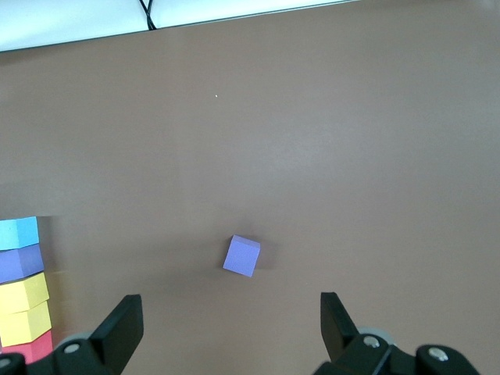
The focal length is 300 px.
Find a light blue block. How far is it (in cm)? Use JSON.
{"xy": [18, 232], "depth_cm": 60.9}
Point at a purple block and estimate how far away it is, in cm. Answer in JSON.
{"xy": [244, 251], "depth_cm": 59.8}
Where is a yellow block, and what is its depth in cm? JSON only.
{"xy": [23, 294], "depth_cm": 60.4}
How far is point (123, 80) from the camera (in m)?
0.655
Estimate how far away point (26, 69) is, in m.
0.658
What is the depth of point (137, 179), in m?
0.657
